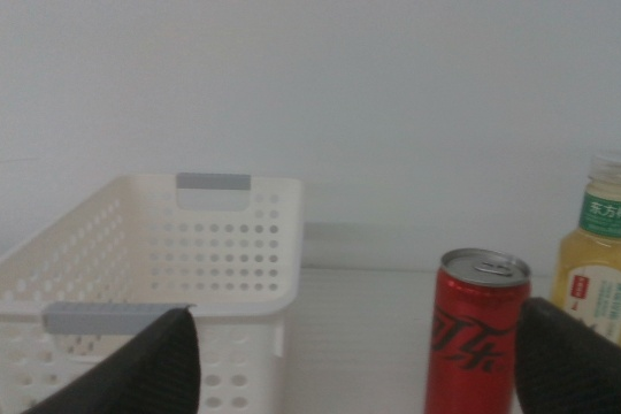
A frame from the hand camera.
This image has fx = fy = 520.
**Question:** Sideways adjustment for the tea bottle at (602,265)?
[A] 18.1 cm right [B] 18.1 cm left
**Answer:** A

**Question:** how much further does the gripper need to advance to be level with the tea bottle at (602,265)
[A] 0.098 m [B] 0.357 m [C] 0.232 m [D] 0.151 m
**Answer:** C

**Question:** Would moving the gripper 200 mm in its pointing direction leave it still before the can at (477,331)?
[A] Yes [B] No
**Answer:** B

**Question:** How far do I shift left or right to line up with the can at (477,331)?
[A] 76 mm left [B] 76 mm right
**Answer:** B

